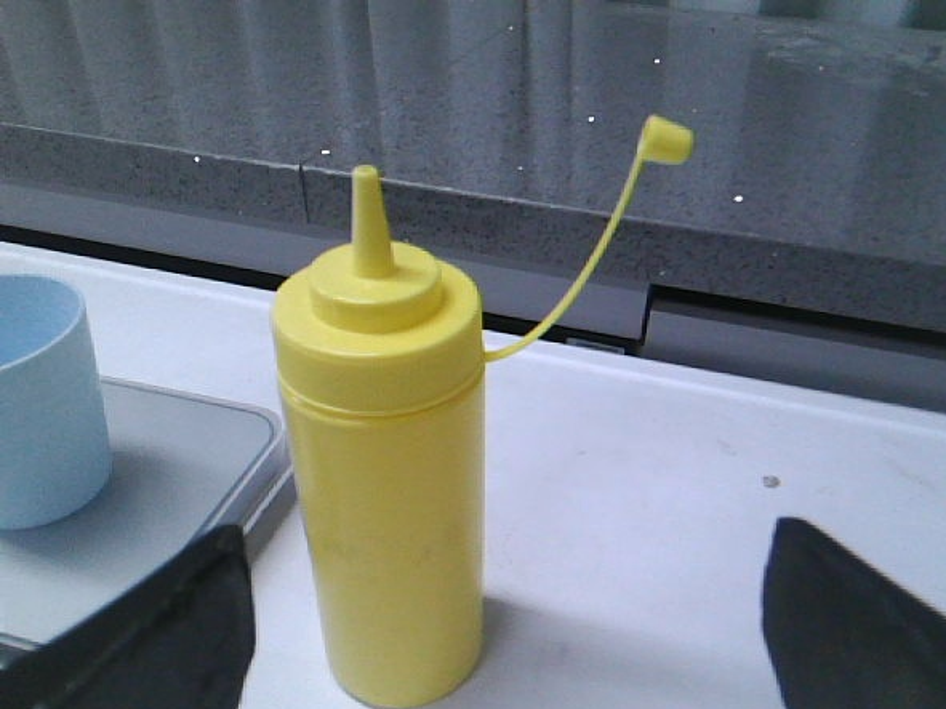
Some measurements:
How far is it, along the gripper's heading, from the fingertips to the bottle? 10.7 centimeters
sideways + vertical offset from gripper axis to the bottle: Left 3.9 centimeters, then up 0.6 centimeters
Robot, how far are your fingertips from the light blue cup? 25.3 centimeters
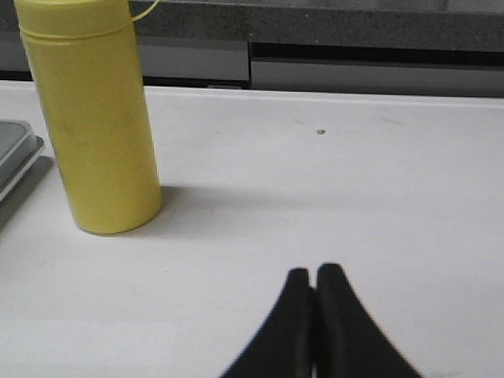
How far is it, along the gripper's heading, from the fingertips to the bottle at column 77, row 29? 19.5 centimeters
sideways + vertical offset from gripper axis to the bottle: Left 13.4 centimeters, then up 3.9 centimeters
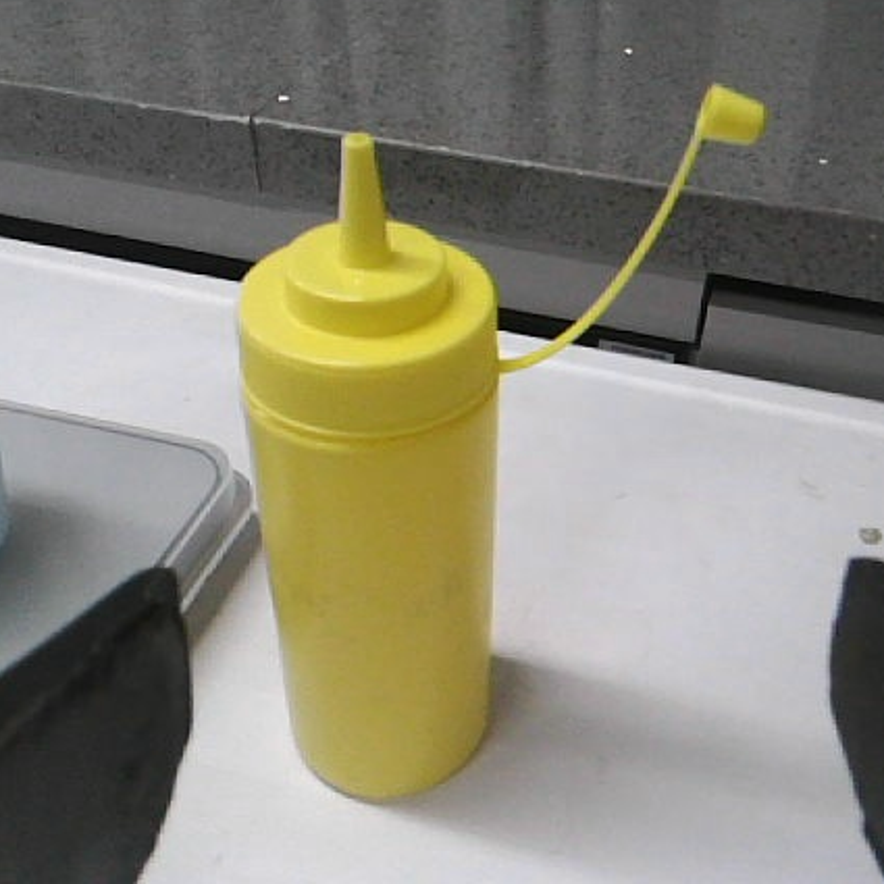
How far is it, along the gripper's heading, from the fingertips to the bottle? 11.1 centimeters
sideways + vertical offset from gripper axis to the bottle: Left 3.4 centimeters, then up 0.2 centimeters
